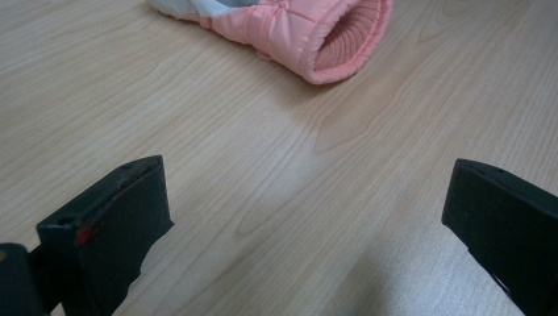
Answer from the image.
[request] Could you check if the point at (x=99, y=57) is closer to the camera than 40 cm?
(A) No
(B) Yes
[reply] (B)
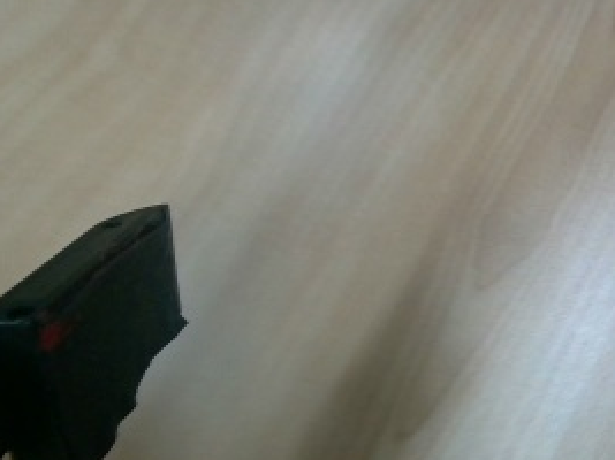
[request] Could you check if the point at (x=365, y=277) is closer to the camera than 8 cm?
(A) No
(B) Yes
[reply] (A)
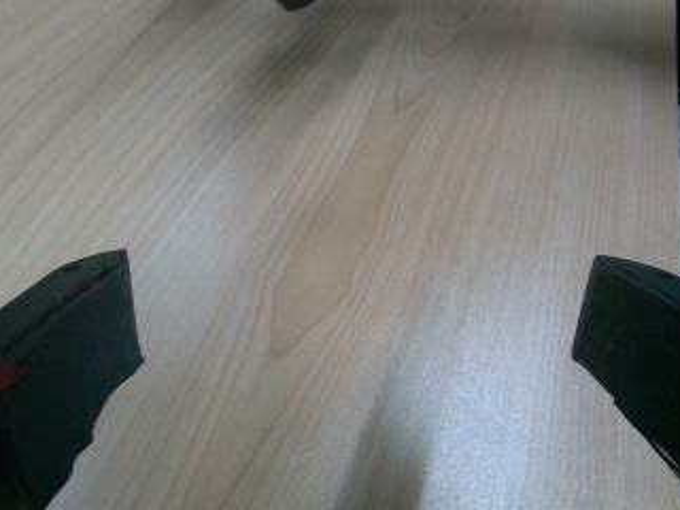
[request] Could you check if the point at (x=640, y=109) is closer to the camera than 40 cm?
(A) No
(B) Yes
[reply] (B)
